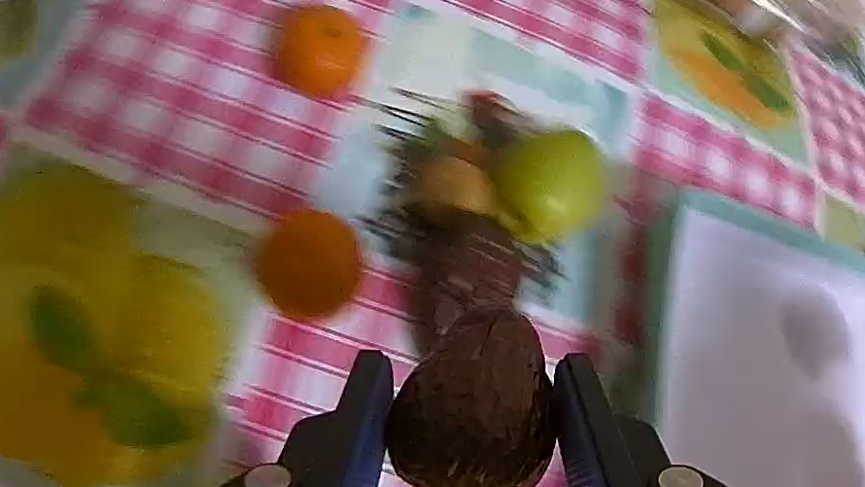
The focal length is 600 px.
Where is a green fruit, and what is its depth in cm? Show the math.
Pixel: (550, 177)
Opposite edges: (541, 132), (562, 237)
Size in the image = sqrt((562 - 541)**2 + (237 - 132)**2) = 107 px
True size ~ 3.8 cm
Depth = focal length * true size / size in the image = 600 * 3.8 / 107 = 21.3 cm
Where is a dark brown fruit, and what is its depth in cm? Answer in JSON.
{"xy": [468, 427], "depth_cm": 9.6}
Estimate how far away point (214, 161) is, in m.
0.20
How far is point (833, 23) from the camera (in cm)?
29.2
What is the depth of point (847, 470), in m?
0.23
